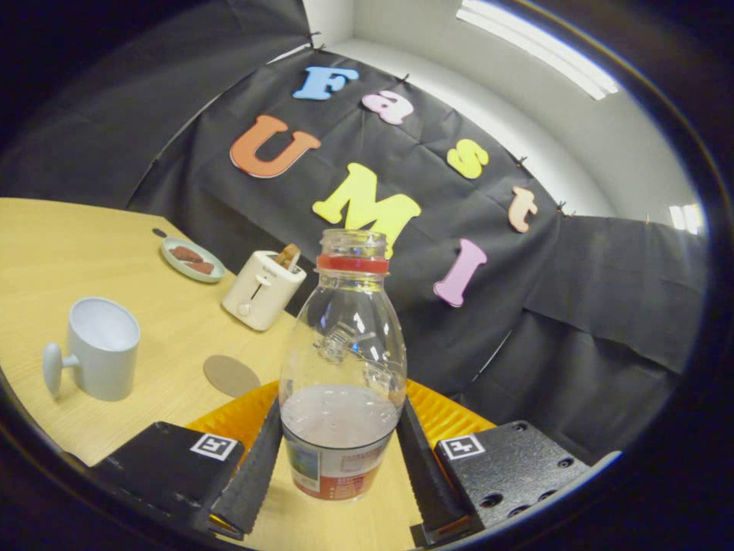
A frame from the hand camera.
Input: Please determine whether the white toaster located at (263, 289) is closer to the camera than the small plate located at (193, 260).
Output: yes
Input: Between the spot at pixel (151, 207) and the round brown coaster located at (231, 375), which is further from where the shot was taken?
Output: spot at pixel (151, 207)
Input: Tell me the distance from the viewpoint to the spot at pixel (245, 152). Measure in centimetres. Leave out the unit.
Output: 80.3
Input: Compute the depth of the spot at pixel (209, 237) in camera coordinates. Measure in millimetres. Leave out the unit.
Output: 780
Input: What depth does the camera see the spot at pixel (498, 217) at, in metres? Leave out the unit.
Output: 1.034
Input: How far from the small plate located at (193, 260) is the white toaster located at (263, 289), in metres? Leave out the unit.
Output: 0.296
